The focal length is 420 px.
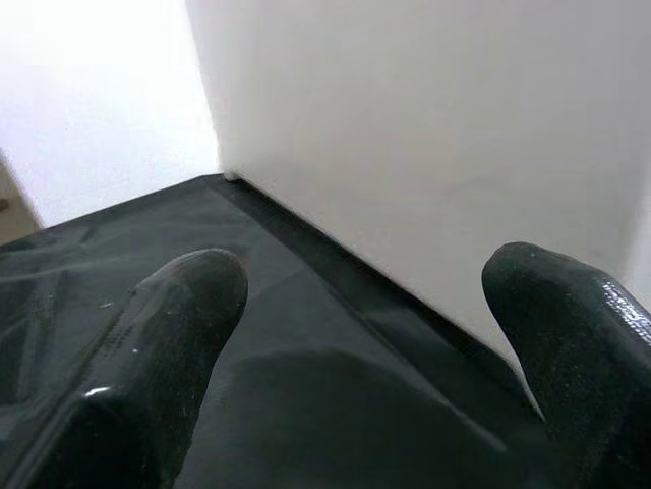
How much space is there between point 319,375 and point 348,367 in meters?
0.02

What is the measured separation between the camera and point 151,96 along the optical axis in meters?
0.50

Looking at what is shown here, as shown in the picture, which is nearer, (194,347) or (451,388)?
(194,347)

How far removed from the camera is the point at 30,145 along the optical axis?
465mm

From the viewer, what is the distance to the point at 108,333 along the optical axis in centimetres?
6.2

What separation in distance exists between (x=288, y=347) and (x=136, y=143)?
1.215ft

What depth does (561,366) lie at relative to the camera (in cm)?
7.2

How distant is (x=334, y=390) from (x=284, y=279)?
0.13 metres

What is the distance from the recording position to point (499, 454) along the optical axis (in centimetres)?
19.5

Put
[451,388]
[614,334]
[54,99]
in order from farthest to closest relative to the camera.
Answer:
[54,99] → [451,388] → [614,334]

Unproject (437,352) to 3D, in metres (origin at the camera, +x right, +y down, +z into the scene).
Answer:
(0.068, 0.069, 0.259)

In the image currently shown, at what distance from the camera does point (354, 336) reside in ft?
0.93

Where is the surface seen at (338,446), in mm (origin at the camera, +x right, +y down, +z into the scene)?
(5, 102, 207)

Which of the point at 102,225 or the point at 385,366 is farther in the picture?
the point at 102,225

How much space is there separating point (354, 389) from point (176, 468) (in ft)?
0.60

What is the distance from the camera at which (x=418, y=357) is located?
25.9cm

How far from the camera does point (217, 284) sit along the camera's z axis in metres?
0.08

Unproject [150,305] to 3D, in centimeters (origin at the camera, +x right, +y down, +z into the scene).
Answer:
(-2.9, 1.0, 6.8)

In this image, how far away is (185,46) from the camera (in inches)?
19.67

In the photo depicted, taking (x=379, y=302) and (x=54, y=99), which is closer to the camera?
(x=379, y=302)

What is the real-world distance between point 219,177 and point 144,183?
9.5cm

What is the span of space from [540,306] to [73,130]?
21.38 inches

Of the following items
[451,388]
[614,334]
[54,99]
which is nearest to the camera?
[614,334]
